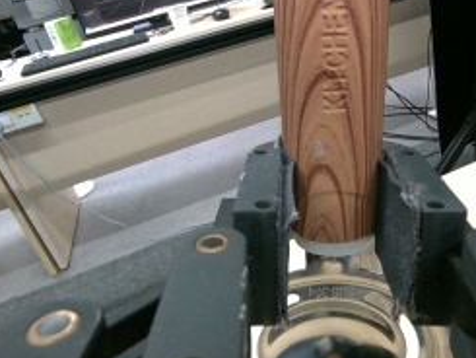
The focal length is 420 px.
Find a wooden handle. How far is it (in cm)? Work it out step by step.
Pixel: (333, 78)
Endpoints: (280, 78), (385, 78)
Size in the image = 385 - 280 = 105 px
Physical size: about 2.3 cm
Depth = focal length * physical size / size in the image = 420 * 2.3 / 105 = 9.2 cm
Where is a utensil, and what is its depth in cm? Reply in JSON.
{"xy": [333, 341], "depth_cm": 8.8}
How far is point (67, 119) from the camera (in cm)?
144.5
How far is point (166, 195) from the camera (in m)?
2.010
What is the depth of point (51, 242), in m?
1.607
